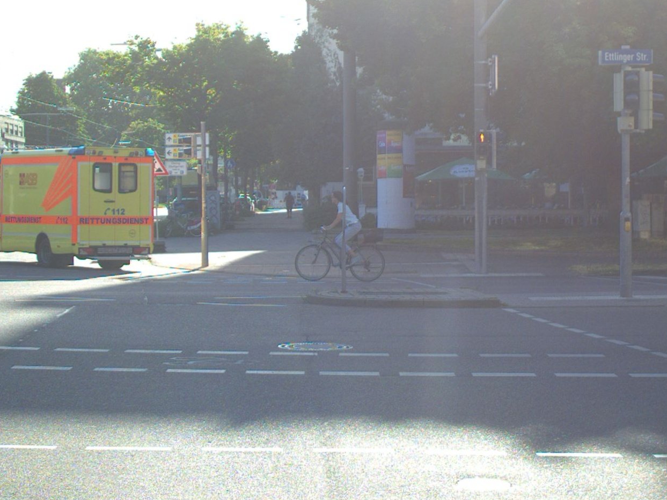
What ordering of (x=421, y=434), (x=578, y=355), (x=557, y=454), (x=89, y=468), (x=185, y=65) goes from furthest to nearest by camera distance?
(x=185, y=65) > (x=578, y=355) > (x=421, y=434) > (x=557, y=454) > (x=89, y=468)

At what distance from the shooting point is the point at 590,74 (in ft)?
145

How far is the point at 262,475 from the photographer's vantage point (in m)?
10.6

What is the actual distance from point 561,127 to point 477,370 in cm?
3072

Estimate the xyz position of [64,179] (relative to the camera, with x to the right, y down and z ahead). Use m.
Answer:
(-6.16, -1.59, 42.02)

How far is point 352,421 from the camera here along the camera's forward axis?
12.9m

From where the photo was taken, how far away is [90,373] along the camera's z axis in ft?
53.1

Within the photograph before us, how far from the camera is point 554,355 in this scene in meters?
18.3

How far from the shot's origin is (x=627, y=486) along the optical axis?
33.8 ft

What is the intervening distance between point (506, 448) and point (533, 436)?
2.06 feet

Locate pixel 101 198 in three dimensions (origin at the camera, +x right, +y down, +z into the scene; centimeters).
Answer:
(-517, -114, 4086)

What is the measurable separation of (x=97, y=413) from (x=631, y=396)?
444 centimetres

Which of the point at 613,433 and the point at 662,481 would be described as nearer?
the point at 662,481

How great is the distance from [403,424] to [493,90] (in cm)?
2817

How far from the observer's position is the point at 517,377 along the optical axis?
16327 mm

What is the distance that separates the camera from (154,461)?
36.4ft

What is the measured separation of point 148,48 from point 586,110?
37.3 m

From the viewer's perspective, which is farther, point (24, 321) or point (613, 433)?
point (24, 321)

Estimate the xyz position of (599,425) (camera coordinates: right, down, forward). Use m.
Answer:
(1.90, 1.25, 13.14)

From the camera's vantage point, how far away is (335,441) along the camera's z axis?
39.3 feet

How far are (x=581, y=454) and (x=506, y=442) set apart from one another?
677mm

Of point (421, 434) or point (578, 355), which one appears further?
point (578, 355)

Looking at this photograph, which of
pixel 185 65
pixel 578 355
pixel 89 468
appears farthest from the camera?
pixel 185 65
